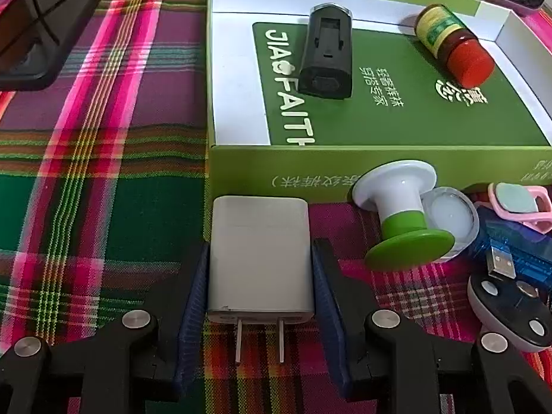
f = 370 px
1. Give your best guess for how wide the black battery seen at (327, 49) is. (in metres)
0.024 metres
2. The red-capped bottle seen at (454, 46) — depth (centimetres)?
18.8 centimetres
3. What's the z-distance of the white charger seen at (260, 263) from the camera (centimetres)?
10.9 centimetres
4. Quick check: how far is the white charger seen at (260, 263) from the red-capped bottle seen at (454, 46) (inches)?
6.7 inches
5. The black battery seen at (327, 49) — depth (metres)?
0.176 metres
